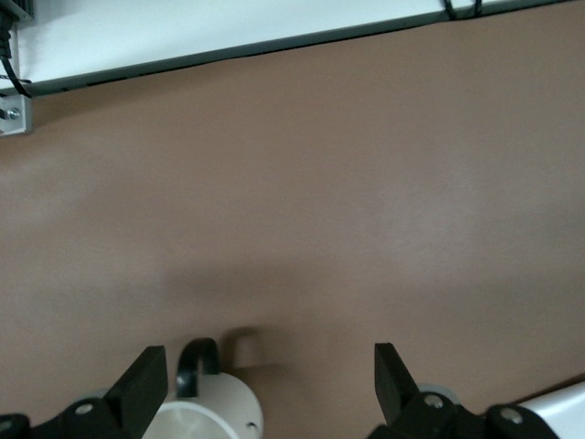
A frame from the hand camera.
Is the mug right of the gripper or left of it?
=> left
wrist view, how much up or down to line the jaws with the mug? Measure in millimetres. Count up as positive.
=> -83
Is the gripper going to be short of the mug even after moving 160 millimetres in the direction it points? Reply YES or NO.
=> NO.
